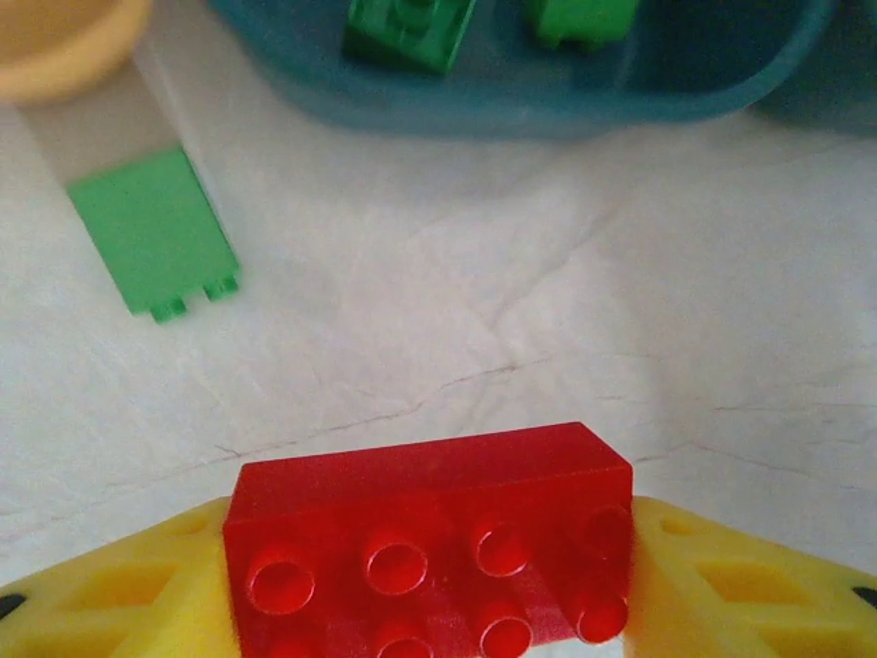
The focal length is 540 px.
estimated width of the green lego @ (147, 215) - 1.2 inches
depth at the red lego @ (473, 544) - 2.8 inches
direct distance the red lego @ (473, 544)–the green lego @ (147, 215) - 5.0 inches
